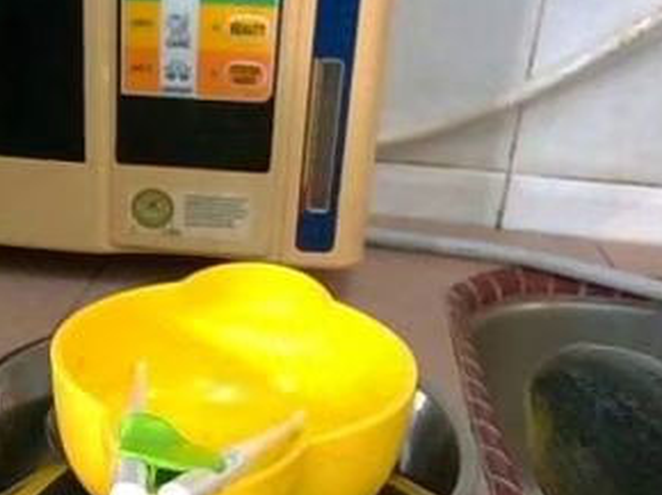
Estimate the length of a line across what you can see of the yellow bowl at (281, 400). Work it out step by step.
True size ≈ 10.2 cm
Opposite edges: (69, 462), (414, 362)
Size in the image = √((414 − 69)² + (462 − 362)²) = 359 px
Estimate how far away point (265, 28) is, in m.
0.384
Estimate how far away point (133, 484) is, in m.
0.172
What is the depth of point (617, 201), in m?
0.555
